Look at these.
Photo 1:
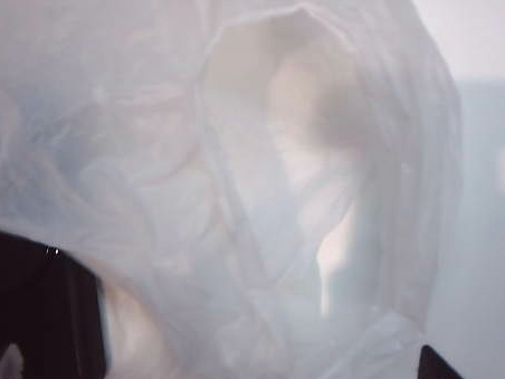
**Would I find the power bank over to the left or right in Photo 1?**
Left

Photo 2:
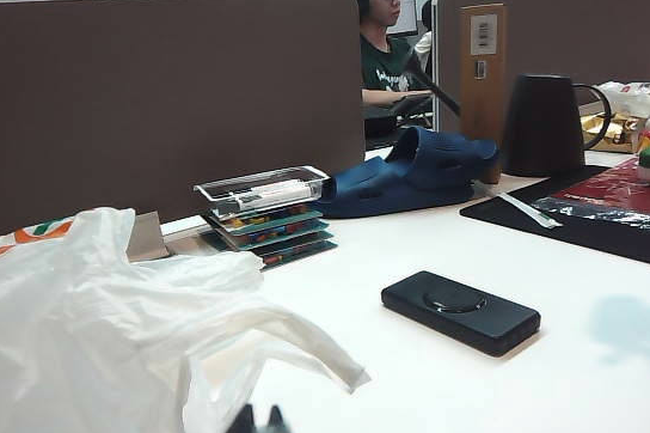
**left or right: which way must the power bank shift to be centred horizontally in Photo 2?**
Left

